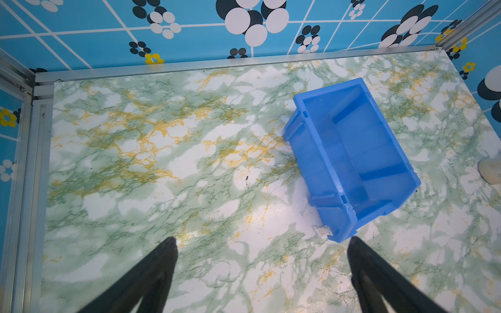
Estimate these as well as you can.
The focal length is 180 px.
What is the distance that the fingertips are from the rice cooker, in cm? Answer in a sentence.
I can't see the rice cooker here.
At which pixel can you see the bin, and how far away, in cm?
349,152, 40.4cm
